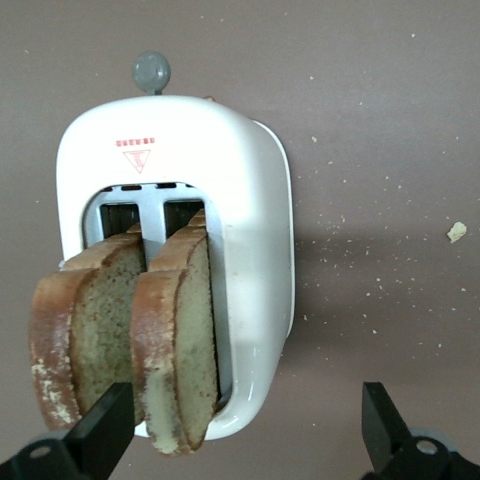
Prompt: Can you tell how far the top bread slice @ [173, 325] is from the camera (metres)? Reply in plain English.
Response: I'd estimate 0.166m.

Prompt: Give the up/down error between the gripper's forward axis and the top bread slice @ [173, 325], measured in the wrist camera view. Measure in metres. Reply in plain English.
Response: That's 0.027m up, gripper frame.

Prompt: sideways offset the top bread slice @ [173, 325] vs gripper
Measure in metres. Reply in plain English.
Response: Probably 0.032m to the left.

